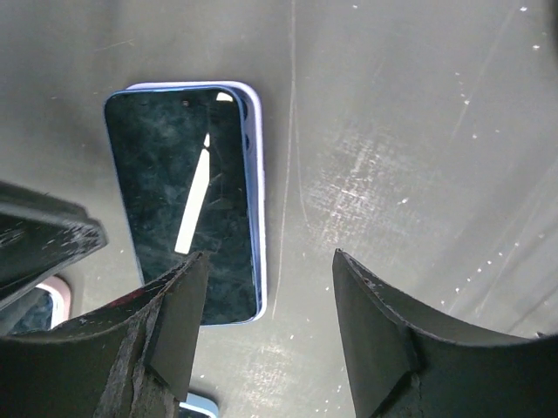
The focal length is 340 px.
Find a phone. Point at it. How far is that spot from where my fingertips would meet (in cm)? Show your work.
Where the fingertips would meet: at (270, 258), depth ≈ 14.9 cm
Phone: at (187, 138), depth ≈ 17.7 cm
Ahead = object depth - fingertip depth = 17.7 - 14.9 = 2.8 cm
Right of the fingertips ≈ -4.4 cm
Down from the fingertips ≈ -5.8 cm
Straight-line distance = √(ahead² + right² + down²) = √(2.8² + (-4.4)² + (-5.8)²) = 7.8 cm
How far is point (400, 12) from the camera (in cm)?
17.5
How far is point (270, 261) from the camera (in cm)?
22.7
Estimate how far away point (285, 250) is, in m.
0.224
